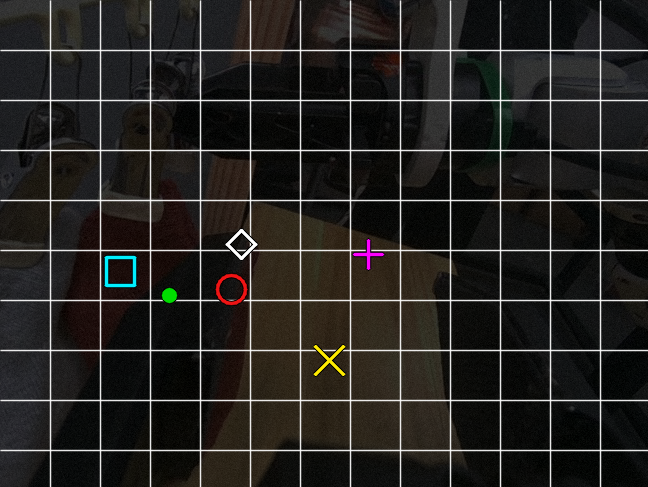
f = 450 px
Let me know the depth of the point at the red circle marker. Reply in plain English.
The camera is separated from the point at the red circle marker by 7.7 cm.
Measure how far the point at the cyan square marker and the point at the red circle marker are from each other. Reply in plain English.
Taking depth into account, the point at the cyan square marker and the point at the red circle marker are 8.5 cm apart.
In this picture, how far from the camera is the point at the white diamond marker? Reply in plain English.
Along the camera's viewing axis, the point at the white diamond marker is 9.1 cm out.
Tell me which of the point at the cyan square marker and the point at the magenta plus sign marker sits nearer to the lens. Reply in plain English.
Between the point at the cyan square marker and the point at the magenta plus sign marker, the one more in the foreground is the point at the cyan square marker.
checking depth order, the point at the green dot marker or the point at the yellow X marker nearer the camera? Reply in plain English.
In the comparison between the point at the green dot marker and the point at the yellow X marker, the closer to the camera is the point at the green dot marker.
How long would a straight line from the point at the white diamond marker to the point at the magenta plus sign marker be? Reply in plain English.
The segment joining the point at the white diamond marker and the point at the magenta plus sign marker has a length of 45.7 cm.
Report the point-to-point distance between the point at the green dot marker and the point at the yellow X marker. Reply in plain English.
From the point at the green dot marker to the point at the yellow X marker it is 35.1 cm.
